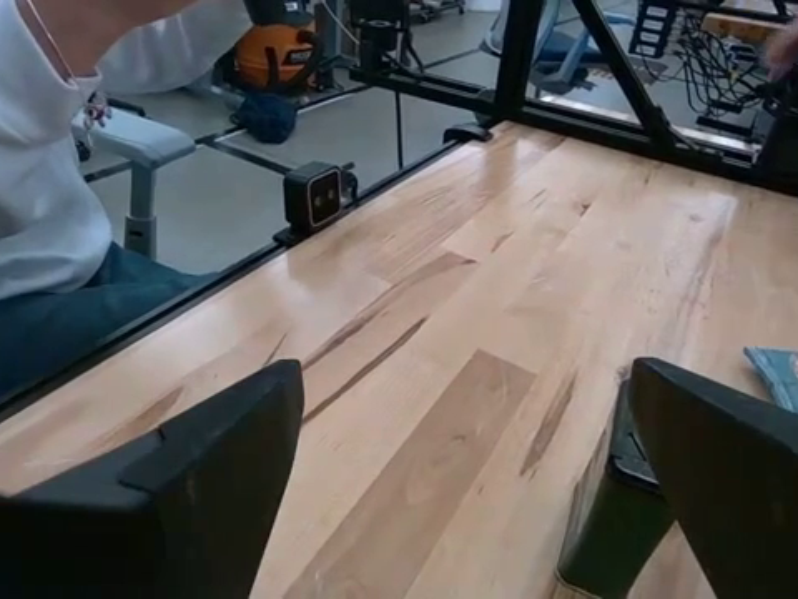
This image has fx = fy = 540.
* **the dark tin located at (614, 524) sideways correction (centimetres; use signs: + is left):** -6.9
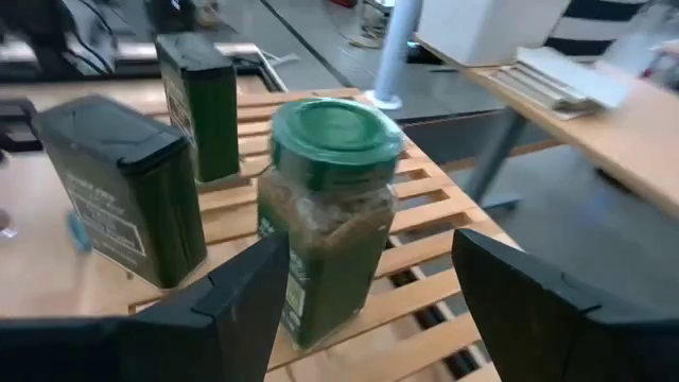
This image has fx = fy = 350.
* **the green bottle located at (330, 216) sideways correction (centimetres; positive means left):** +1.3
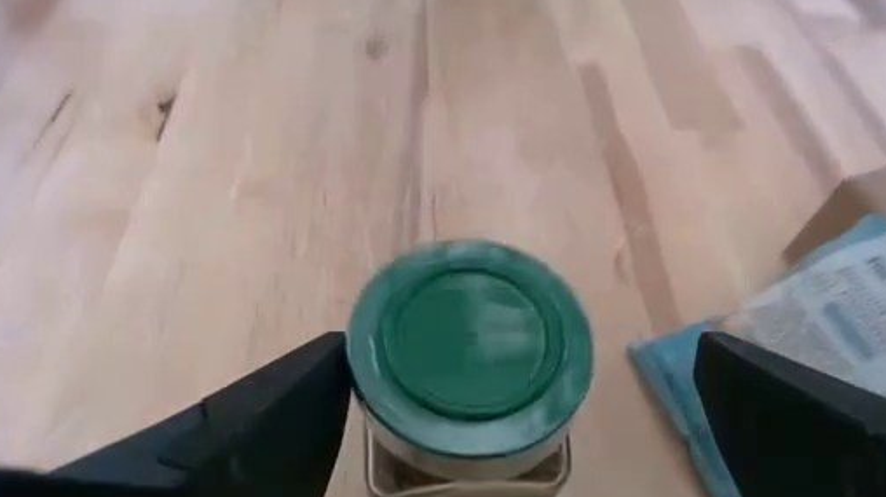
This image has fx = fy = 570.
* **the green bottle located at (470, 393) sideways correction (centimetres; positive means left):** +1.2
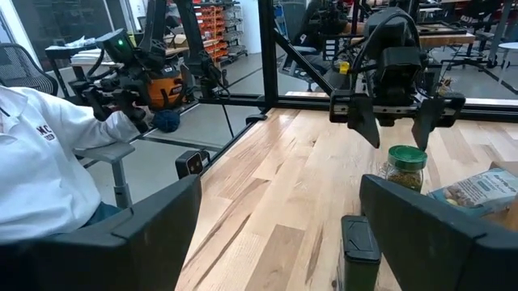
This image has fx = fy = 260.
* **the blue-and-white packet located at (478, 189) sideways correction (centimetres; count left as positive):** -30.3
